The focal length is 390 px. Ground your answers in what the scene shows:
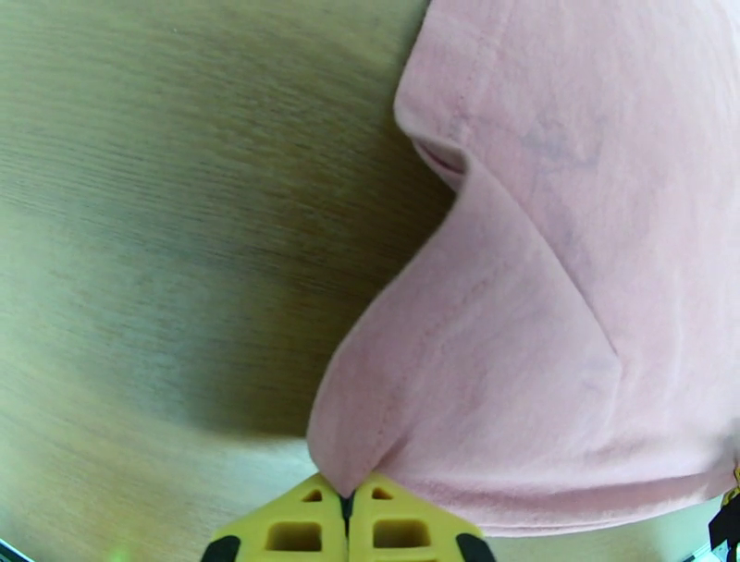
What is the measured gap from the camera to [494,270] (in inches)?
3.70

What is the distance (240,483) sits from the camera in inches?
4.29

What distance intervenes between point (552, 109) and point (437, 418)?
91mm

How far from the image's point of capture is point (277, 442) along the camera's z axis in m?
0.105

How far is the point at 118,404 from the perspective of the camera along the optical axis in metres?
0.098

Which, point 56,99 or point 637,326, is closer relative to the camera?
point 56,99

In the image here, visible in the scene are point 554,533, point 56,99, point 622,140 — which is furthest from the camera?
point 554,533

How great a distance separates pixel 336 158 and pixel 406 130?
0.058 feet

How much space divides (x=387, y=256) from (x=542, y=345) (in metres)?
0.054

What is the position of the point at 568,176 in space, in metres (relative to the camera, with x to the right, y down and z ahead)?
(0.060, -0.032, 0.092)

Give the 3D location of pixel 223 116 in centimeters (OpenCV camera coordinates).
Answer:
(-3.0, -4.0, 8.0)

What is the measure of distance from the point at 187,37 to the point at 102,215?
5.0 centimetres

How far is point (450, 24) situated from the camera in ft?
0.254

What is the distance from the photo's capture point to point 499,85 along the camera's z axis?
0.274 ft

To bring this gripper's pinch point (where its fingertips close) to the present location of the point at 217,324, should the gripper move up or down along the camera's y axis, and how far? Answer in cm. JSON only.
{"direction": "up", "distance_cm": 4.0}

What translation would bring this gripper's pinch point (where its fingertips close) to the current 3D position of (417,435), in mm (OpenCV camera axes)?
(15, -9, 11)

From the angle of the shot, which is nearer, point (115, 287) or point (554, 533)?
point (115, 287)

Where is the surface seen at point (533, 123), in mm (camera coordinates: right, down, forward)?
(47, -44, 87)

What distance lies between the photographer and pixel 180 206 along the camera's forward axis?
0.278ft

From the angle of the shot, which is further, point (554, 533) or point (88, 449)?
point (554, 533)

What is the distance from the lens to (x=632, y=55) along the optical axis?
0.082m

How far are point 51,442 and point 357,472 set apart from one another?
0.374 feet

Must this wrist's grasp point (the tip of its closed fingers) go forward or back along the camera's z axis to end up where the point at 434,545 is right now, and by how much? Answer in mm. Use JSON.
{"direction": "back", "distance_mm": 33}

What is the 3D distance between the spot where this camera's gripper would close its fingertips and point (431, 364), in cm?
3.5

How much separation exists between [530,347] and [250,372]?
78 millimetres

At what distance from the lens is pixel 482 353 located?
10.0cm

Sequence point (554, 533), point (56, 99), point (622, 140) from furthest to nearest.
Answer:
point (554, 533)
point (622, 140)
point (56, 99)
